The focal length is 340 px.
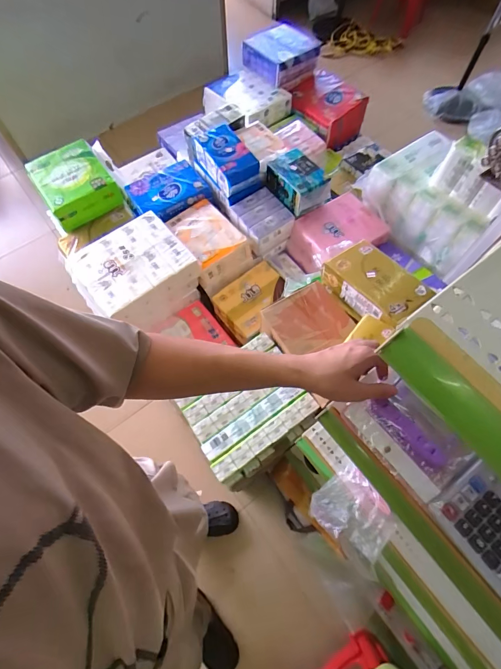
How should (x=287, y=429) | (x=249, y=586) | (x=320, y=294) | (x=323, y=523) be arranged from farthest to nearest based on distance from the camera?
1. (x=249, y=586)
2. (x=320, y=294)
3. (x=287, y=429)
4. (x=323, y=523)

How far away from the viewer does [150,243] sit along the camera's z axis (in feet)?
3.926

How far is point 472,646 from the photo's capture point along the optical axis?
24.43 inches

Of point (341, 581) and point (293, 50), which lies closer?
point (341, 581)

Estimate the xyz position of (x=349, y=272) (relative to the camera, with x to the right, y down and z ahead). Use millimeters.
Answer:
(295, -184, 1022)

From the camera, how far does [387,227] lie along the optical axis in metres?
1.298

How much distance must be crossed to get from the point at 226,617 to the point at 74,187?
1.815 metres

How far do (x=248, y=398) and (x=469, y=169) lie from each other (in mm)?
1004

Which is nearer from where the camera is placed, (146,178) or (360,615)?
(360,615)

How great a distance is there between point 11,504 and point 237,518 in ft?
4.448

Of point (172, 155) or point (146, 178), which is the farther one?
point (172, 155)

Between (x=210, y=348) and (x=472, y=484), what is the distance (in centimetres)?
37.3

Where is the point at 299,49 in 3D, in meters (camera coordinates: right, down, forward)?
(0.251, -1.462, 1.761)

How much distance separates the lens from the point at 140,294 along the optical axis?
110.6cm

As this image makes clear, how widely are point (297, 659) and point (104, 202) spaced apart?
190.5 centimetres

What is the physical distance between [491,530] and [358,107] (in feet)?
6.488

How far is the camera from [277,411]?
930 millimetres

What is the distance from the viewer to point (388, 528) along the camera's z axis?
60.0 centimetres

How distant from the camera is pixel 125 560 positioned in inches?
13.11

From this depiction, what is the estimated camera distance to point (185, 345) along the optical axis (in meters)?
0.443

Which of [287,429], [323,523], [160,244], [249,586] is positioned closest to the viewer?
[323,523]

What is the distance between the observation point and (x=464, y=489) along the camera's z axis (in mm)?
431

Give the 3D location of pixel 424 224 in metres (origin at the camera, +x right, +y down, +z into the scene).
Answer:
(0.610, -0.384, 1.205)
